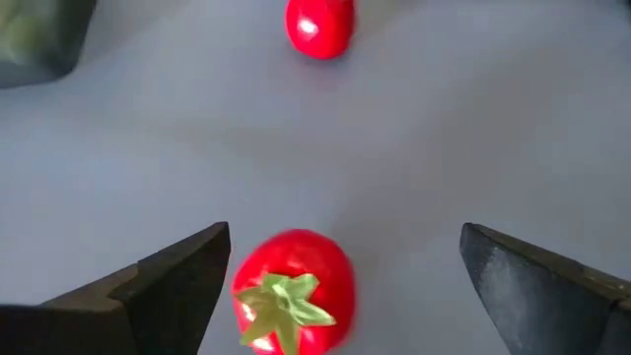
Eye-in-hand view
- Say the depth of point (503, 279). Give it in inches.
- approximately 3.4 inches
- Distance of the loose tomato at (294, 290) from the lens, in inches?
- approximately 6.1 inches
- how far the loose tomato at (294, 290) from point (555, 241)
Give it in inches.
- approximately 7.8 inches
- Which is further into the scene, point (26, 185) or point (555, 241)?
- point (26, 185)
- Which has the lower depth value, point (426, 177) or point (66, 42)?
- point (426, 177)
- Quick sanity check: point (30, 71) more than 9.6 inches out from the camera? Answer yes or no.
- yes
- Tell me the distance between point (426, 177) and point (30, 71). Give it in inches.
- approximately 15.3 inches
- Point (66, 42) is how far from point (26, 185), in inches?
- approximately 6.1 inches
